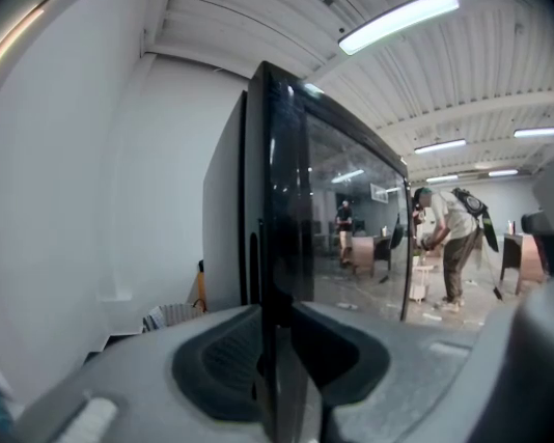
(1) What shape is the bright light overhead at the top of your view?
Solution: Long and narrow, like a bar
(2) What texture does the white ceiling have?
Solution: The ceiling is ridged with many parallel lines.
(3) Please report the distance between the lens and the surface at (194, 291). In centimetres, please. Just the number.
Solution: 119.0
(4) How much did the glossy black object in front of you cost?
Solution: I can't tell its price.
